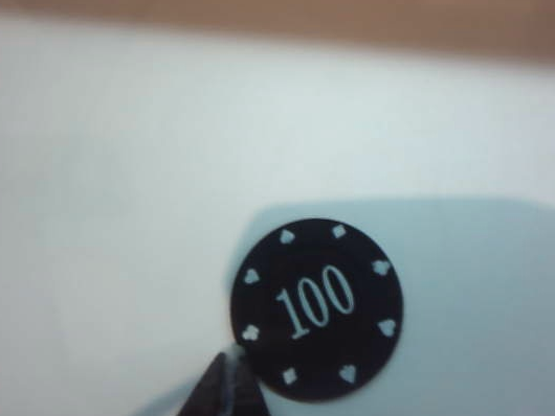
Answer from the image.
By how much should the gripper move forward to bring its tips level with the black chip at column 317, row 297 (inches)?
0.4 inches

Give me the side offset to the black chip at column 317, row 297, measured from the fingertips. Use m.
right by 0.018 meters

